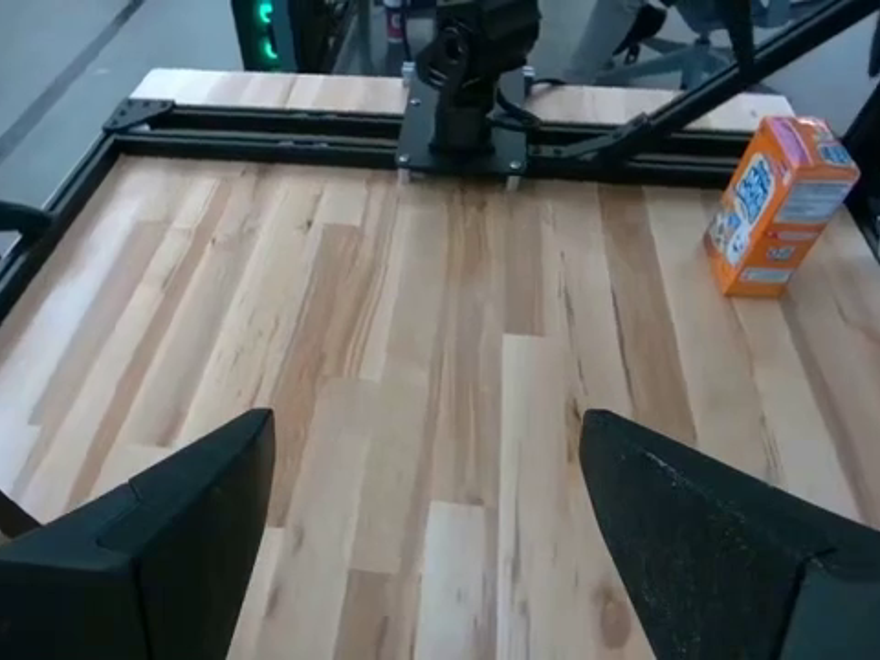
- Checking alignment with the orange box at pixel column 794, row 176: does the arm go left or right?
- right
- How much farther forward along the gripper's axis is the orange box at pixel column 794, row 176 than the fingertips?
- 31 centimetres
